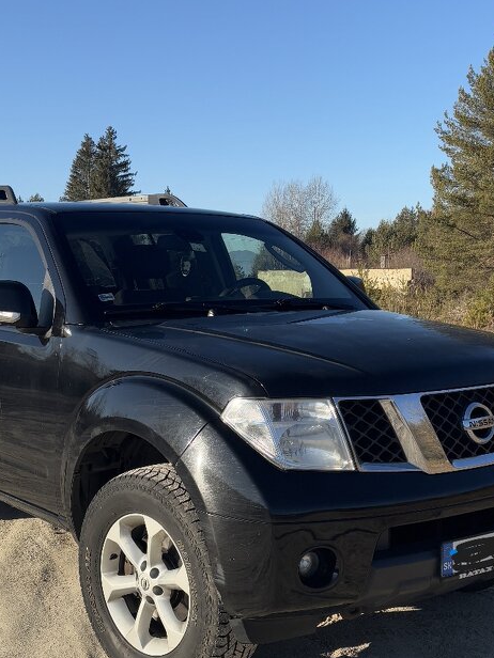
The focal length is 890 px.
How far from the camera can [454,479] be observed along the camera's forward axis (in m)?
3.01

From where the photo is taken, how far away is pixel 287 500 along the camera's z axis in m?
2.78

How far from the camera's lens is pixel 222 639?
9.56 feet

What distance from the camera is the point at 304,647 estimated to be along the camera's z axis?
142 inches

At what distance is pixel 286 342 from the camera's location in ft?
11.1

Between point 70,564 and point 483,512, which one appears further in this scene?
point 70,564

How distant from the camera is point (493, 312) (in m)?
14.0

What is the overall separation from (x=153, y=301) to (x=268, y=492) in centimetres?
146

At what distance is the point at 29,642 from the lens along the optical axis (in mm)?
3690

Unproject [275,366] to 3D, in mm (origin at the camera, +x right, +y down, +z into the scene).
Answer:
(96, 131, 3053)

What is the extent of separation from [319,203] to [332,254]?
1517 cm

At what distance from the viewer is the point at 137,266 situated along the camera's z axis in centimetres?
417

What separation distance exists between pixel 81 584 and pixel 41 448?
687mm

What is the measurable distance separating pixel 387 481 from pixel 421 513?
16 centimetres

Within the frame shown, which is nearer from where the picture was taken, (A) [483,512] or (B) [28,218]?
(A) [483,512]

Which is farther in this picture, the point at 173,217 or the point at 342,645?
the point at 173,217

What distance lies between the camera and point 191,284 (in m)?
4.24

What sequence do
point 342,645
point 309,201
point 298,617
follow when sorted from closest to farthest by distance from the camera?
point 298,617
point 342,645
point 309,201

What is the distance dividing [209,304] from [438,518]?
1596 millimetres

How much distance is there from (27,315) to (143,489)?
43.8 inches

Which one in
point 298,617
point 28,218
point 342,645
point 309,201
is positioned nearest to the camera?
point 298,617

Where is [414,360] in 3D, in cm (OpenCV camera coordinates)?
(60, 12, 323)

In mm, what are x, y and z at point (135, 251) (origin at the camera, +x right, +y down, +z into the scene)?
(-531, -366, 4254)
